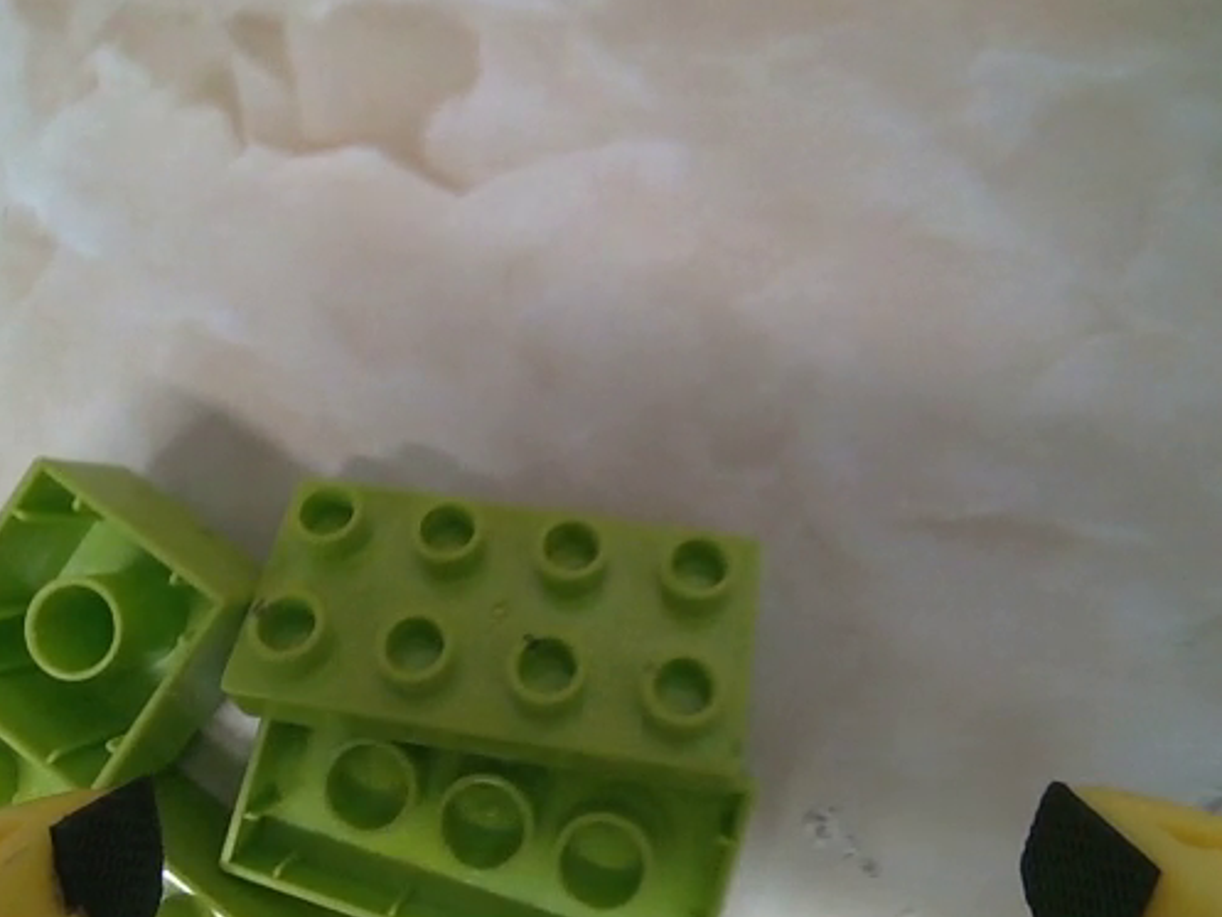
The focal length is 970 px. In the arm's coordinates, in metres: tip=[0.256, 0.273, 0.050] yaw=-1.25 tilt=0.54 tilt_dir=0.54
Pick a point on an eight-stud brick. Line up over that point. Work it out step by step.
Eight-stud brick: at (495, 625)
Going straight down, the gripper lands at: (612, 783)
Gap right in the picture ≈ -0.015 m
Gap up in the picture ≈ 0.019 m
Picture right, in the arm's axes = (cos(yaw), sin(yaw)) = (cos(-1.25), sin(-1.25)) = (0.315, -0.949)
Picture up, in the arm's axes = (-sin(yaw), cos(yaw)) = (0.949, 0.315)
Move = gap right × picture right + gap up × picture up = -0.015 × (0.315, -0.949) + 0.019 × (0.949, 0.315) = (0.013, 0.020) m
New position = tip + move = (0.256, 0.273) + (0.013, 0.020) = (0.269, 0.293) m
Length of the move = √(0.013² + 0.020²) = 0.024 m
Lined up before moving (within 0.02 m)? 0.024 ≥ 0.02, so no
